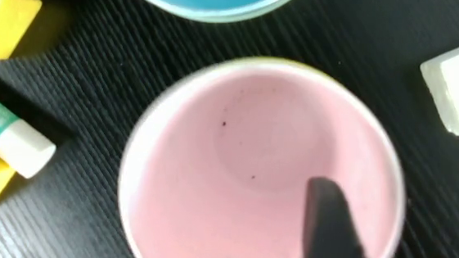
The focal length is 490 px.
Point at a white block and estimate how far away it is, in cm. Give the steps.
Location: (452, 74)
Endpoints: (450, 52), (450, 131)
Apparent size = 131 - 52 = 79 px
Actual size ≈ 3.5 cm
Depth = focal length × actual size / apparent size = 490 × 3.5 / 79 = 21.7 cm
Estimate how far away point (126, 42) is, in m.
0.236
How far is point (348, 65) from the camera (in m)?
0.225
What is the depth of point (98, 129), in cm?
23.8
